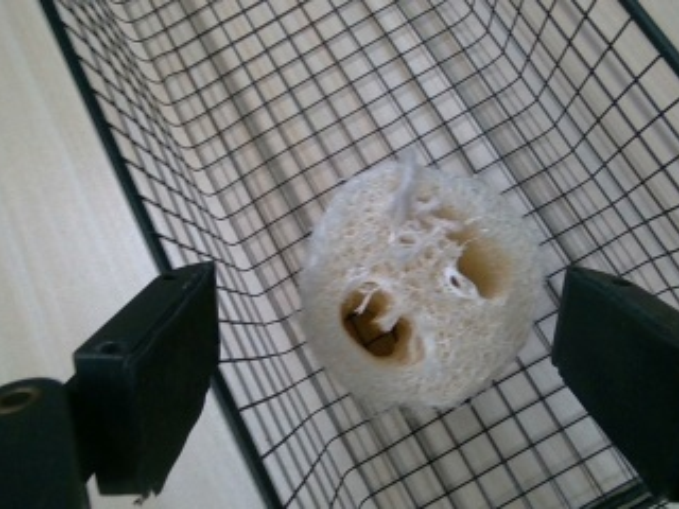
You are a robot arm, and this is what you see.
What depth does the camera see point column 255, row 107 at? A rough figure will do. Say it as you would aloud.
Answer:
Two hundred sixteen millimetres.
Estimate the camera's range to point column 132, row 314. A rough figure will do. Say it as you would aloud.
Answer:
Seventy-five millimetres.
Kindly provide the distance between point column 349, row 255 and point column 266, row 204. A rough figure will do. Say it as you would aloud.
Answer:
One hundred four millimetres.
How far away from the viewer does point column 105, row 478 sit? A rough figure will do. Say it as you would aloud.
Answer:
Sixty-seven millimetres.
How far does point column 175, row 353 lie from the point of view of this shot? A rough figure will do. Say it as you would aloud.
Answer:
Seventy-six millimetres.
